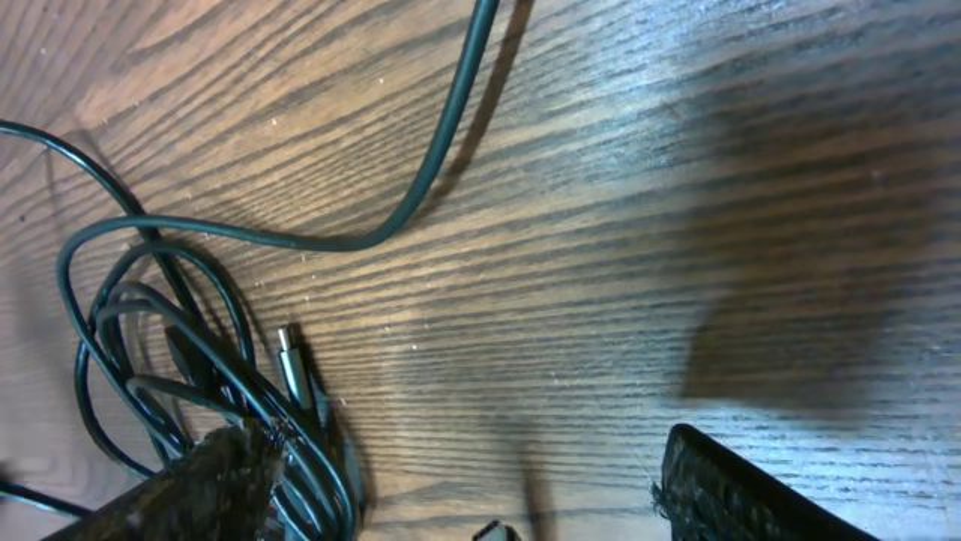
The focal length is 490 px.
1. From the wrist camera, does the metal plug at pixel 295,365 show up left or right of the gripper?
left
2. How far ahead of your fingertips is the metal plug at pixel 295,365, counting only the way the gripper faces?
around 62 mm
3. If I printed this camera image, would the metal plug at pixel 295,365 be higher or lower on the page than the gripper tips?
higher
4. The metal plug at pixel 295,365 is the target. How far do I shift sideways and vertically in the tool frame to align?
left 61 mm, down 26 mm
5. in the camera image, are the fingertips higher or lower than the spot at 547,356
lower
